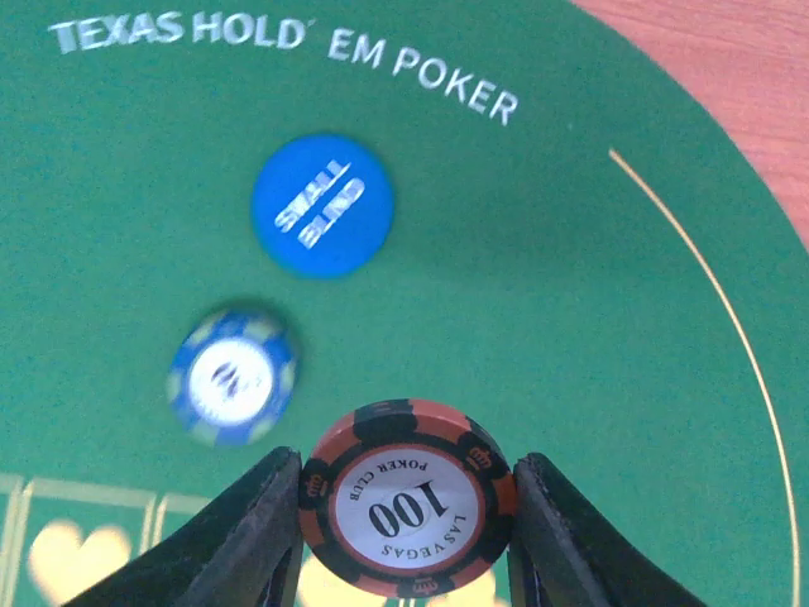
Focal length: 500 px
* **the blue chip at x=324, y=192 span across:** 0.047 metres
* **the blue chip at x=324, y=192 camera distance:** 0.169 metres
